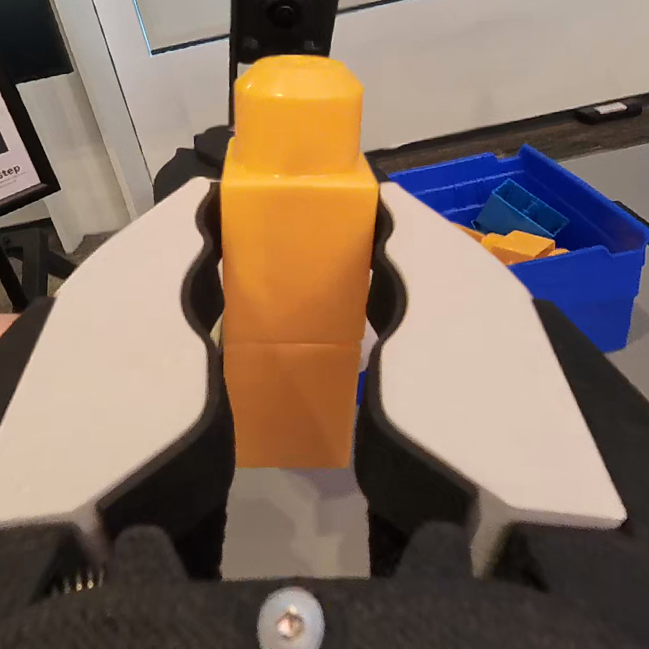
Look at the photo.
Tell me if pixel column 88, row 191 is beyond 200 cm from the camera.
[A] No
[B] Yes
B
